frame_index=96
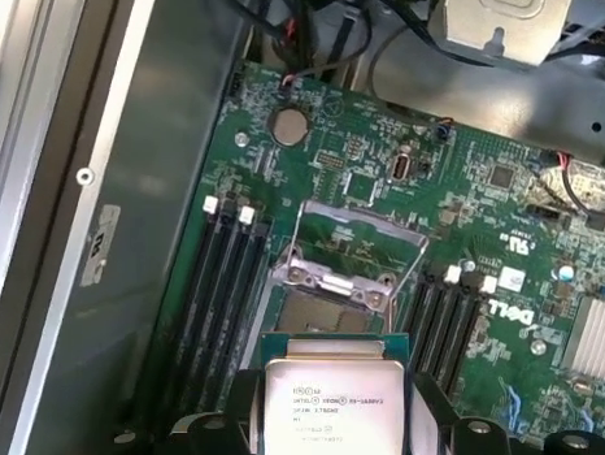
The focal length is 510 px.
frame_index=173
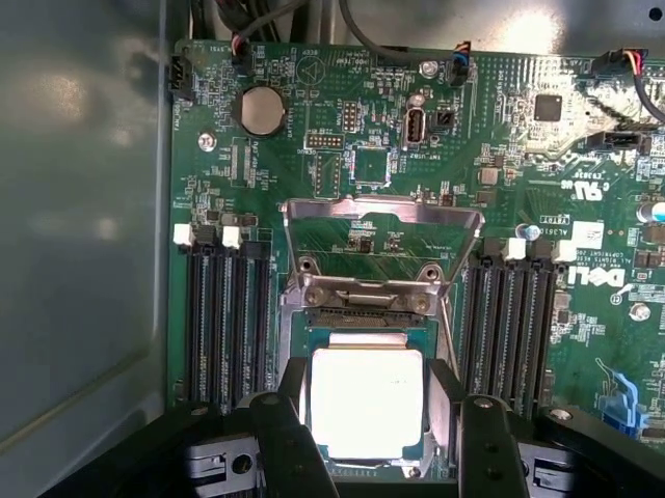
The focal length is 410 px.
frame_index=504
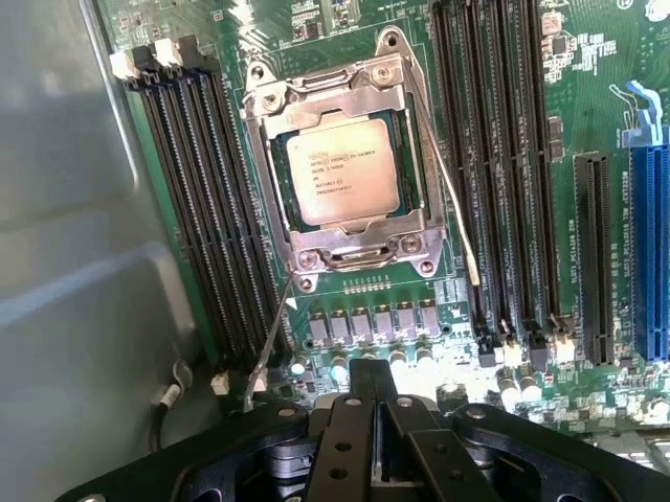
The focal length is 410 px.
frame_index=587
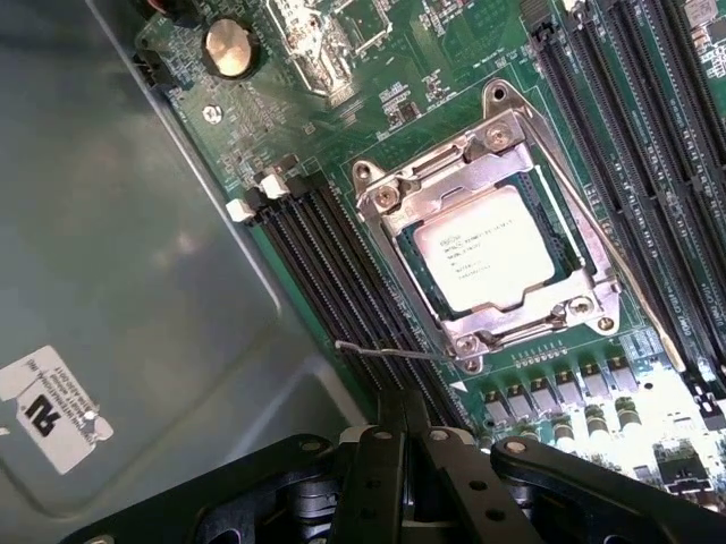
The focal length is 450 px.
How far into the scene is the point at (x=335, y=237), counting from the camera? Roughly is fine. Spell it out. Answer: Seven inches
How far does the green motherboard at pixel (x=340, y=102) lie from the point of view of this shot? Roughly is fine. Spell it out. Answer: Seven inches
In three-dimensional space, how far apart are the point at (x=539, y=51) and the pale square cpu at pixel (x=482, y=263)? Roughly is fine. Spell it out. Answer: Three inches
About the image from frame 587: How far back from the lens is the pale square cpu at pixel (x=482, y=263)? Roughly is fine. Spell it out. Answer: Seven inches
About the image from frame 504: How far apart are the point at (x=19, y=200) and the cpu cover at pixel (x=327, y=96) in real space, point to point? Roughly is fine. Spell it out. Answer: Four inches
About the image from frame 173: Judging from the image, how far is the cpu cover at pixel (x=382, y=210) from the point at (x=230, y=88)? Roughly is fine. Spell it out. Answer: Four inches
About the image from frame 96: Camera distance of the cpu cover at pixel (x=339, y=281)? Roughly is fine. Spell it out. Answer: Eleven inches
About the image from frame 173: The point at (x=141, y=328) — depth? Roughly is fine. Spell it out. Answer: Seven inches
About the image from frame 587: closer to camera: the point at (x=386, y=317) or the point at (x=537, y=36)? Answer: The point at (x=537, y=36)
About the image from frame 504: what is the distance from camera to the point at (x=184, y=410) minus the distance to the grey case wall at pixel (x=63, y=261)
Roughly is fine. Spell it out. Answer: Two inches
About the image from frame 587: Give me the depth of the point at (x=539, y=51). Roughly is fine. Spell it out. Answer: Five inches
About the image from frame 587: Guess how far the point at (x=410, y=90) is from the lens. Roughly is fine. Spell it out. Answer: Six inches
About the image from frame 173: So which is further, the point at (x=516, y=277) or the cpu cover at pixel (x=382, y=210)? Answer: The point at (x=516, y=277)
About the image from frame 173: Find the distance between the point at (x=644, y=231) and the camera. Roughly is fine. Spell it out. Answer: Seven inches
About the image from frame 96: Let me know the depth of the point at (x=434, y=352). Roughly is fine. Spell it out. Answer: Eleven inches
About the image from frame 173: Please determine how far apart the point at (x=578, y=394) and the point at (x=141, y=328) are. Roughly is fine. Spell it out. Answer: Eight inches
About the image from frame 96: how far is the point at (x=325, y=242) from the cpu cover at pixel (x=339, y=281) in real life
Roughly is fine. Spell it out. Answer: One inch
